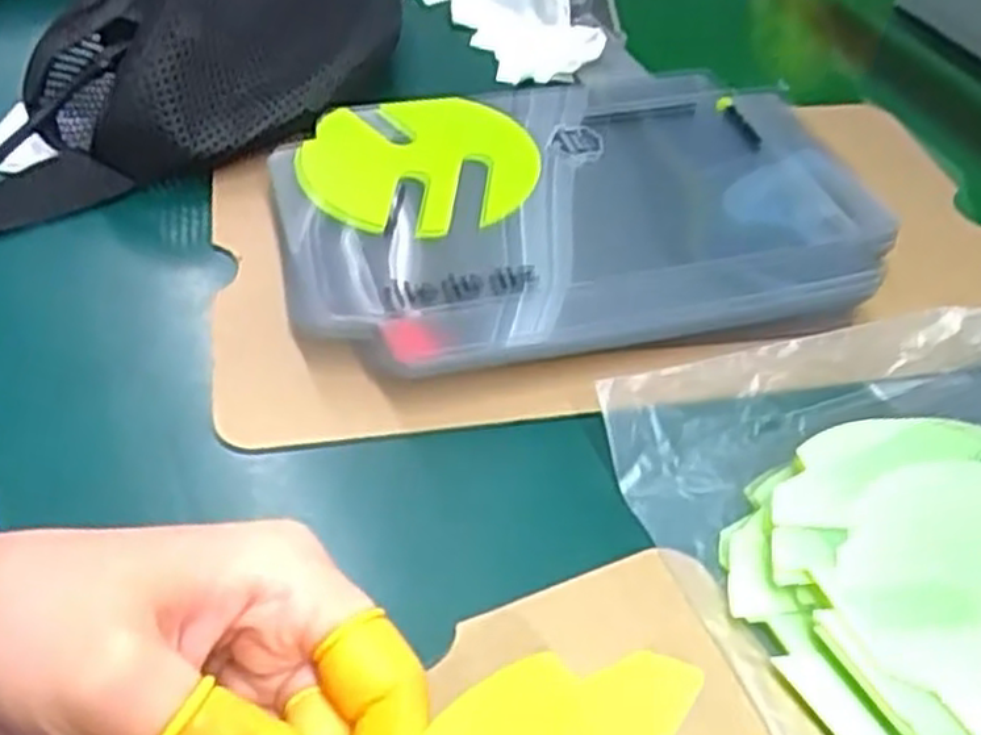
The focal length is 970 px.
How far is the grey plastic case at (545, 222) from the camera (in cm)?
40.4
